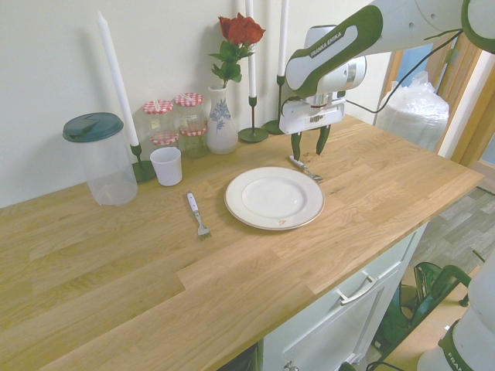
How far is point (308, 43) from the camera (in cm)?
71.0
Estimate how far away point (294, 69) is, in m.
0.632
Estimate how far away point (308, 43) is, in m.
0.712
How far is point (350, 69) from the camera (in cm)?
64.1
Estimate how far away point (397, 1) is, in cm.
45.0
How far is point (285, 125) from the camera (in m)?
0.790
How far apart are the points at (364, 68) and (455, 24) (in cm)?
23.6
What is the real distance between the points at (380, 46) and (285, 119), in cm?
32.1
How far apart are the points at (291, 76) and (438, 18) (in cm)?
28.0
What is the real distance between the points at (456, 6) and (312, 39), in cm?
34.5
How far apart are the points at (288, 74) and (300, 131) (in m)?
0.208
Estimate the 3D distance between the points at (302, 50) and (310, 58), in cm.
3.6
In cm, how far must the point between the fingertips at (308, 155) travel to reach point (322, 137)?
6.7
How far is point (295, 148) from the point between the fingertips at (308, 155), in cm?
7.0
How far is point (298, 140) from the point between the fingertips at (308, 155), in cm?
8.3
